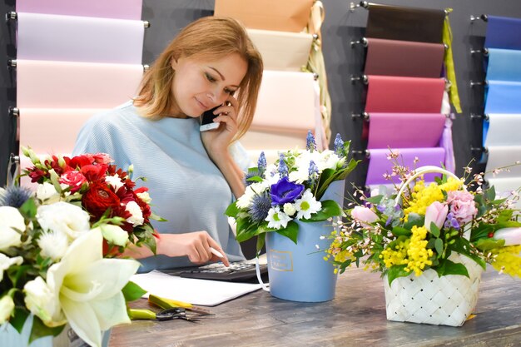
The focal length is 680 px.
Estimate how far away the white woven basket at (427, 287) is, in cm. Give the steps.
Opposite edges: (445, 169), (419, 324)
True size ≈ 33.9 cm
Apparent size = √((445 − 419)² + (324 − 169)²) = 157 px
Depth = focal length × true size ÷ apparent size = 680 × 33.9 ÷ 157 = 146.8 cm
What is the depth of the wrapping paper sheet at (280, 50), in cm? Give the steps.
Opposite edges: (247, 33), (313, 38)
True size ≈ 35.4 cm
Apparent size = √((313 − 247)² + (38 − 33)²) = 66 px
Depth = focal length × true size ÷ apparent size = 680 × 35.4 ÷ 66 = 364.7 cm
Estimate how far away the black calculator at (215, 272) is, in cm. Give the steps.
Opposite edges: (164, 272), (267, 272)
True size ≈ 29.0 cm
Apparent size = 267 − 164 = 103 px
Depth = focal length × true size ÷ apparent size = 680 × 29.0 ÷ 103 = 191.5 cm
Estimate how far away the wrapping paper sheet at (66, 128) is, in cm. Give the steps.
Opposite edges: (19, 110), (104, 110)
True size ≈ 37.9 cm
Apparent size = 104 − 19 = 85 px
Depth = focal length × true size ÷ apparent size = 680 × 37.9 ÷ 85 = 303.2 cm
